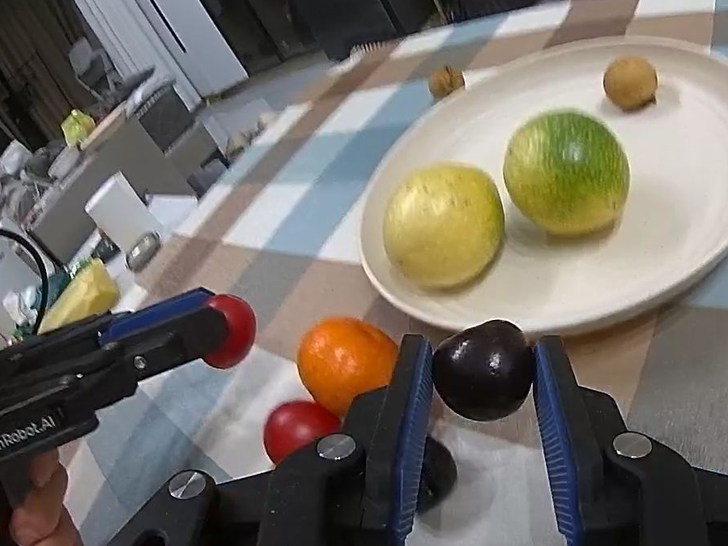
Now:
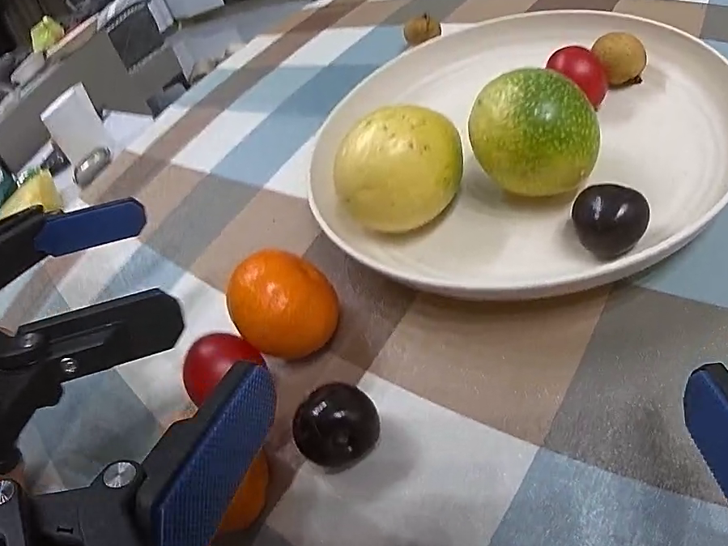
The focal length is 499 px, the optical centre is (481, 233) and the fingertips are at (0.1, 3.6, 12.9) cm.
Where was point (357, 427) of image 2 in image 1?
[434, 472]
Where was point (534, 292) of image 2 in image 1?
[587, 326]
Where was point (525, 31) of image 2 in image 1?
[544, 72]
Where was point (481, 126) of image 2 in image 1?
[515, 175]
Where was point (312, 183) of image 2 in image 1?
[364, 248]
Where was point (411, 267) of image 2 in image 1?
[469, 317]
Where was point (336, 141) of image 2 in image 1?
[381, 206]
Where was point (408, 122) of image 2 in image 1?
[446, 181]
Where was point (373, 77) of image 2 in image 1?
[406, 137]
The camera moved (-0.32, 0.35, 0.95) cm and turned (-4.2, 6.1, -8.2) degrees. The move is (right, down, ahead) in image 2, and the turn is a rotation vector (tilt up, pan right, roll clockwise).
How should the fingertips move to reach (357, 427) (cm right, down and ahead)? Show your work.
Match in image 1: (434, 472)
Lens distortion: too large to triangulate
Depth ≈ 13.1 cm
Right of the camera ≈ -3.5 cm
Down from the camera ≈ 5.5 cm
From the fingertips = (right, down, depth) - fingertips = (-3.5, 5.5, 13.1) - (0.1, 3.6, 12.9) = (-3.6, 1.9, 0.2) cm
Would the fingertips close on that exact spot? no
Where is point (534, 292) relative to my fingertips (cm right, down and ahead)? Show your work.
Match in image 1: (587, 326)
Lens distortion: too large to triangulate
Depth ≈ 14.4 cm
Right of the camera = (x - centre x) * depth / focal length = (534 - 481) * 14.4 / 499 = 1.5 cm
Down from the camera = (y - centre y) * depth / focal length = (292 - 233) * 14.4 / 499 = 1.7 cm
From the fingertips = (right, down, depth) - fingertips = (1.5, 1.7, 14.4) - (0.1, 3.6, 12.9) = (1.4, -1.9, 1.5) cm
Would the fingertips close on that exact spot? no
